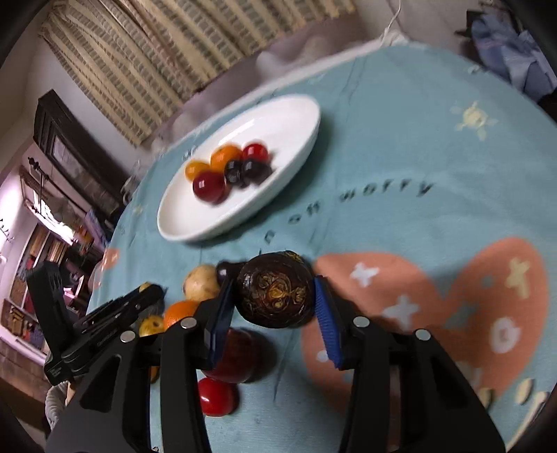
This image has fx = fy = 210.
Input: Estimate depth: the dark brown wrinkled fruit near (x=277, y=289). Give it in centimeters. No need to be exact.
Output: 11 centimetres
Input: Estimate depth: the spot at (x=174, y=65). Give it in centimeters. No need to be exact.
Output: 66 centimetres
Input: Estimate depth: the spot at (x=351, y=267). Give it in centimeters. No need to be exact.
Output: 12 centimetres
